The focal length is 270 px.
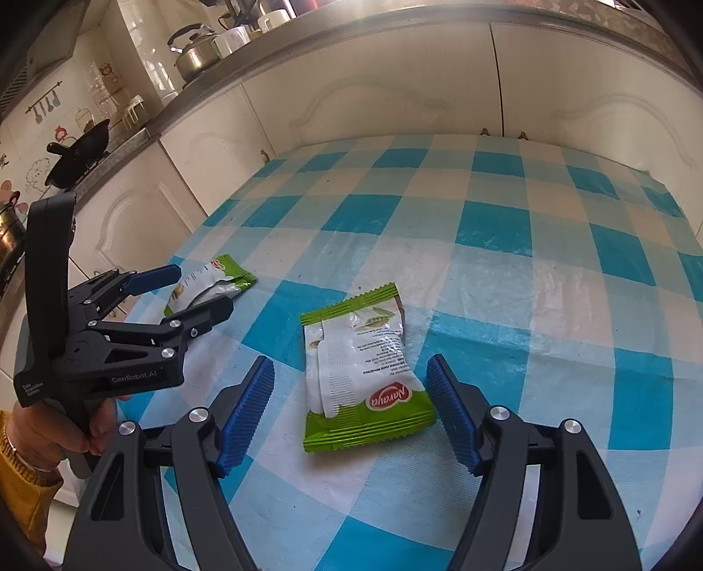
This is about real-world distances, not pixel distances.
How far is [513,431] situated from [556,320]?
0.096 meters

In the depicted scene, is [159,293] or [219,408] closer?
[219,408]

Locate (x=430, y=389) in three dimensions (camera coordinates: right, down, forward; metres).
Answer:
(0.031, 0.040, 0.102)

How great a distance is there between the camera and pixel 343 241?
0.207m

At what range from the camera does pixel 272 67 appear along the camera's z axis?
0.306 metres

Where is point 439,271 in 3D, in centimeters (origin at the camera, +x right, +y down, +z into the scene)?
(5.3, -1.2, 16.3)

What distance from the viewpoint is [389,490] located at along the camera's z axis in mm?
92

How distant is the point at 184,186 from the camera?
675 millimetres

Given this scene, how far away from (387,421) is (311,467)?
0.148 feet

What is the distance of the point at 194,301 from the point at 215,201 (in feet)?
2.094

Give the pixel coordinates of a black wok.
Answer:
[79,149]

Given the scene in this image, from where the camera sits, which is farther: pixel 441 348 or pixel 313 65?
pixel 313 65

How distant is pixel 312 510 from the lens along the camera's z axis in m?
0.092

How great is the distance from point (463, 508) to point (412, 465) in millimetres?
31

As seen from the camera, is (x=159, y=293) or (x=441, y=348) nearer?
(x=441, y=348)

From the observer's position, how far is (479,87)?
234mm

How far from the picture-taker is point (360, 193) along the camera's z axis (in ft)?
0.821

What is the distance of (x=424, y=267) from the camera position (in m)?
0.168
